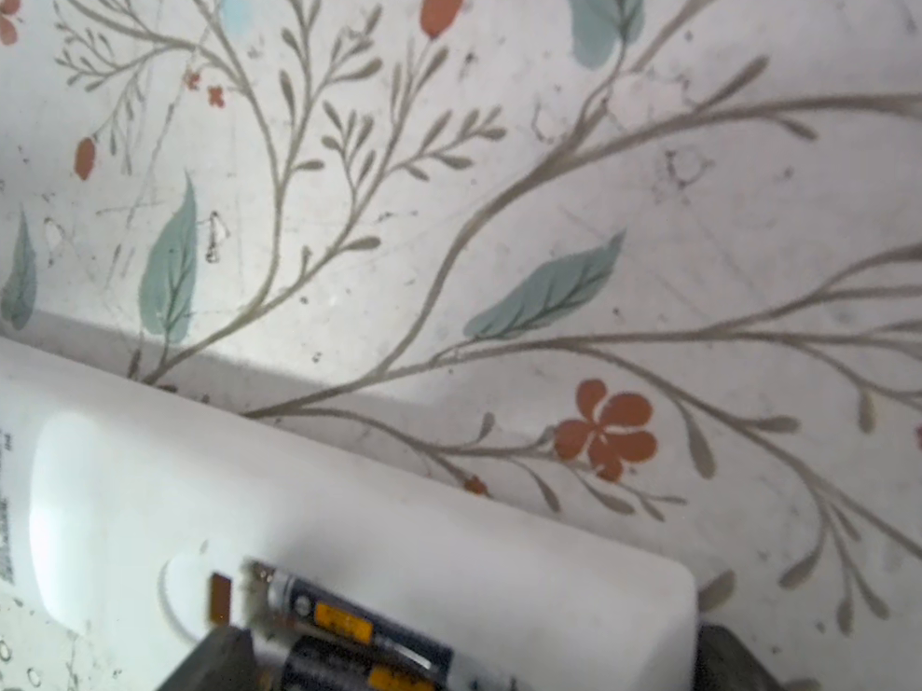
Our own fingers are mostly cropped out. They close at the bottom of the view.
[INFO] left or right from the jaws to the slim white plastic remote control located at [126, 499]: Left
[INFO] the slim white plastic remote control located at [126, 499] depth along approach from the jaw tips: 0.022 meters
